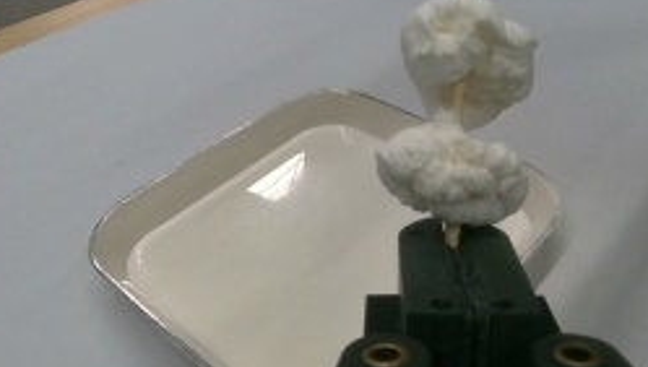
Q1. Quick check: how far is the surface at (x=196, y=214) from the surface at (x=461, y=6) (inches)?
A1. 7.3

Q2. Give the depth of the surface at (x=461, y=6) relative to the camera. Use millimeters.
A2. 101

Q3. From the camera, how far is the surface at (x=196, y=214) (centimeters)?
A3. 26.2

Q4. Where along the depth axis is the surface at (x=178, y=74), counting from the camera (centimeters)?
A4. 37.0

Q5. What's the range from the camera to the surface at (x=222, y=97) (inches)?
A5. 13.5

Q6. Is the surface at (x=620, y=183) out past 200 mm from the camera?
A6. yes

